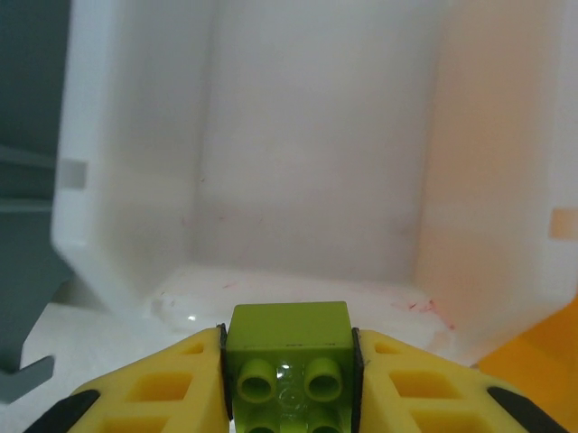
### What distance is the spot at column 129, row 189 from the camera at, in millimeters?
96 millimeters

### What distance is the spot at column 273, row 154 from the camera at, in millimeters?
156 millimeters

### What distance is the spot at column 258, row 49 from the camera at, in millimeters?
155 millimeters

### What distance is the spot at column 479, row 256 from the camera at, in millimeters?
104 millimeters

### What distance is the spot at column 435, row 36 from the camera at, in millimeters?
151 millimeters

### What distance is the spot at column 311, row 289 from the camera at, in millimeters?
156 millimeters

